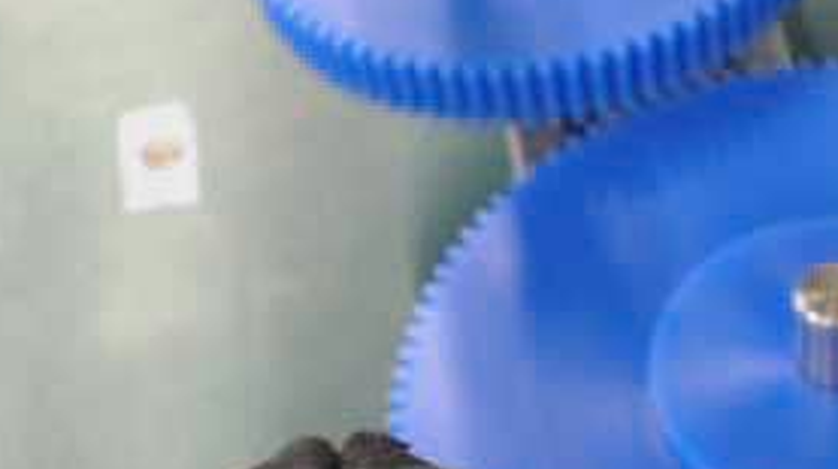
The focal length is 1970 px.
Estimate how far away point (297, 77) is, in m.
0.44
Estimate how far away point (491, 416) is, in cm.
32.1
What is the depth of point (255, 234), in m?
0.42
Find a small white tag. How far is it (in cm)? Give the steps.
Pixel: (158, 152)
Endpoints: (118, 160), (199, 152)
Span in pixels = √((199 − 118)² + (160 − 152)²) = 81 px
Physical span ≈ 1.8 cm
Depth = focal length × physical span / span in pixels = 1970 × 1.8 / 81 = 43.8 cm
